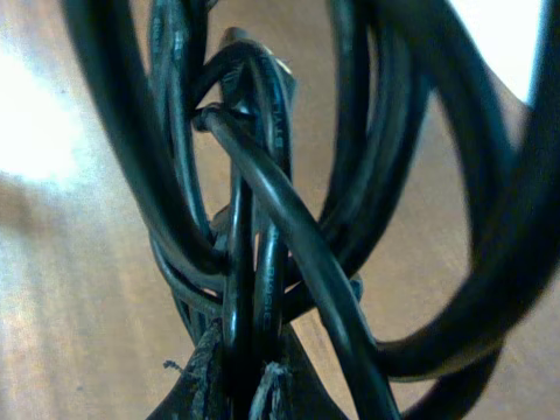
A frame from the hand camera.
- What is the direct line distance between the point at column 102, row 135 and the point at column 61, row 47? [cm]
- roughly 17.8 cm
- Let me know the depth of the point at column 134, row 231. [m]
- roughly 0.417 m
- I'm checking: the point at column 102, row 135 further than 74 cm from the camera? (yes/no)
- no
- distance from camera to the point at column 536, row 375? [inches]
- roughly 15.8 in
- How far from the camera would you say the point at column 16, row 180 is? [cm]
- roughly 42.9 cm
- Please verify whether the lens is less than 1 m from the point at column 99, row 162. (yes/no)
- yes
